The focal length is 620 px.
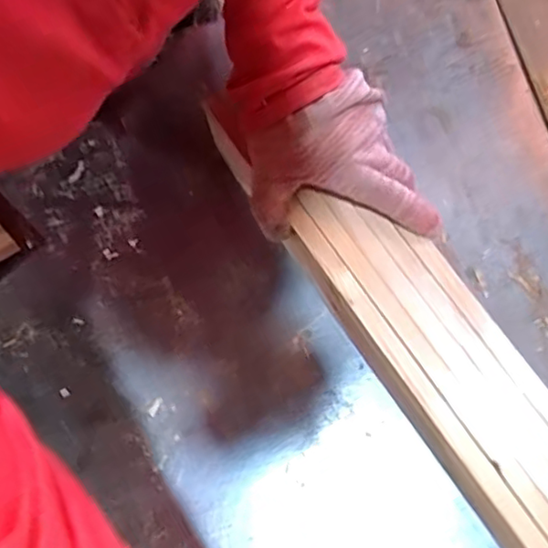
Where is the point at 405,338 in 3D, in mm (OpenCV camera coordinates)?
(90, 44, 402)

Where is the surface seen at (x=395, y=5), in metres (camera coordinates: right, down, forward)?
(0.116, -0.244, 0.581)

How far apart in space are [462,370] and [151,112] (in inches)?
13.62

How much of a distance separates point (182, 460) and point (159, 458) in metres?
0.017

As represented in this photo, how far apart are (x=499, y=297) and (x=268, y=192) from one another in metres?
0.207

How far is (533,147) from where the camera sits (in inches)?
20.95

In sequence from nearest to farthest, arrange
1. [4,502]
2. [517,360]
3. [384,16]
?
[4,502] < [517,360] < [384,16]

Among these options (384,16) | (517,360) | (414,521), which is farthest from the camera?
(384,16)

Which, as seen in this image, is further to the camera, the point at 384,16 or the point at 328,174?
the point at 384,16

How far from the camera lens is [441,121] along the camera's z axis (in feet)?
1.769

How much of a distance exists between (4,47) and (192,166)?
298mm

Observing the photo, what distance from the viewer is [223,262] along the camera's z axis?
51.6cm

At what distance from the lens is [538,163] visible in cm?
52.7

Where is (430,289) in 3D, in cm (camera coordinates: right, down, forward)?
(10.8, 1.2, 41.1)

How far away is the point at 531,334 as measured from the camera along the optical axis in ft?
1.535

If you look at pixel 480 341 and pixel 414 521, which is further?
pixel 414 521

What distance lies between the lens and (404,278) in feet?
1.367

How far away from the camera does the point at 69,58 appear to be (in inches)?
10.99

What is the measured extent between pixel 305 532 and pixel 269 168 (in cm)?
26.9

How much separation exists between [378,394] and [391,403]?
0.040ft

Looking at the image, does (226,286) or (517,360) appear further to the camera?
(226,286)

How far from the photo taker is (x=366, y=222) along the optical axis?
0.433 metres

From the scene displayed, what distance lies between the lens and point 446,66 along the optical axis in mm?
554
